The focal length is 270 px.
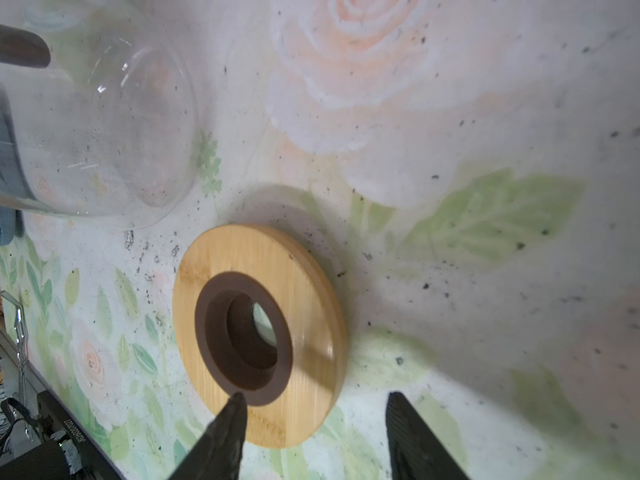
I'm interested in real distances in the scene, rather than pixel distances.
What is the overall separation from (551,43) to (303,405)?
0.143 meters

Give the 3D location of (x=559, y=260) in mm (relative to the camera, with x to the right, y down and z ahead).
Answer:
(77, 6, 87)

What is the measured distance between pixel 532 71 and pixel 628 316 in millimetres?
75

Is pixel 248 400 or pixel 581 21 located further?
pixel 248 400

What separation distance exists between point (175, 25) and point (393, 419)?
21.4cm

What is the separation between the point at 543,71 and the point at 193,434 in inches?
10.70

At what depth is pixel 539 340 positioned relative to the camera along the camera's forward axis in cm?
9.1

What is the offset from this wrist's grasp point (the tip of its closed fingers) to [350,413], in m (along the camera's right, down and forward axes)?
(0.017, 0.024, 0.037)

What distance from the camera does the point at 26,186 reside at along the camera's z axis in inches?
11.85

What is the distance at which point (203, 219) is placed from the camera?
16.6 cm

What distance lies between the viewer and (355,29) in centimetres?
11.1

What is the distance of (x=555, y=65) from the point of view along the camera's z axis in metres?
0.084

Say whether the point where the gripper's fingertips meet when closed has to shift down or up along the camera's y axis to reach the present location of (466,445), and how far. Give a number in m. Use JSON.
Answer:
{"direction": "down", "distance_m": 0.022}

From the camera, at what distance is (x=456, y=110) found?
97 millimetres

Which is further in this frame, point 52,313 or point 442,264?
point 52,313

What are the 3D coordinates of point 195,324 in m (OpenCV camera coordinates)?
(-0.065, 0.041, 0.136)

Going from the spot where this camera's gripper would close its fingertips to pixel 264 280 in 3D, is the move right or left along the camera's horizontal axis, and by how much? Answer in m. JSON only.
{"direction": "left", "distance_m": 0.021}

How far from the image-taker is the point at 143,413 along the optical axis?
230 millimetres

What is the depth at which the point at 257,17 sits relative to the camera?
0.133 metres

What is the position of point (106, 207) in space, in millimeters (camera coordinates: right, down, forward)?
(-177, -25, 221)

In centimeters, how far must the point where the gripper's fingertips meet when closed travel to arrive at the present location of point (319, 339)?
2.2

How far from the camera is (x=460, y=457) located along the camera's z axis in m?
0.106

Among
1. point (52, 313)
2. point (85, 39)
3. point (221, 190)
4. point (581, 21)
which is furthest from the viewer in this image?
point (52, 313)

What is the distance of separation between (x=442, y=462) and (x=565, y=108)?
99 millimetres

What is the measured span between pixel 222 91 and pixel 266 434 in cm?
16.4

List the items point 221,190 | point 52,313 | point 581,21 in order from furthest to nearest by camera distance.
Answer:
point 52,313 > point 221,190 > point 581,21

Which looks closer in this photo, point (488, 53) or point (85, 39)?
point (488, 53)
